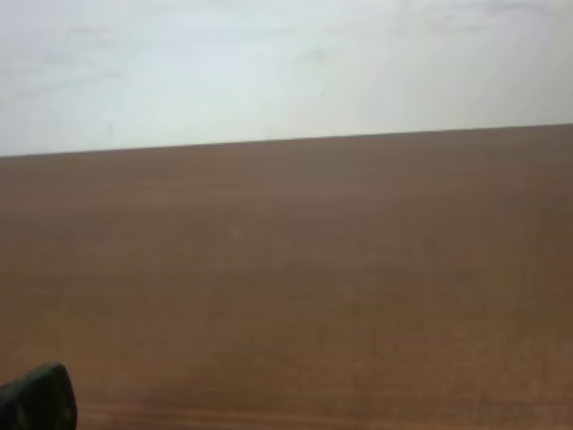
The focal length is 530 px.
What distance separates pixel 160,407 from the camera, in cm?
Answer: approx. 32.0 cm
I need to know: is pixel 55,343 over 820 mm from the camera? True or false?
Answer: false
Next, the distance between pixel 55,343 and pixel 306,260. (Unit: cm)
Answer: approx. 18.8 cm
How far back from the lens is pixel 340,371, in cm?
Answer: approx. 32.0 cm
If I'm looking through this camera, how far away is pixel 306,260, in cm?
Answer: approx. 42.5 cm
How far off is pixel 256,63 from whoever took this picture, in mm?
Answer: approx. 599 mm
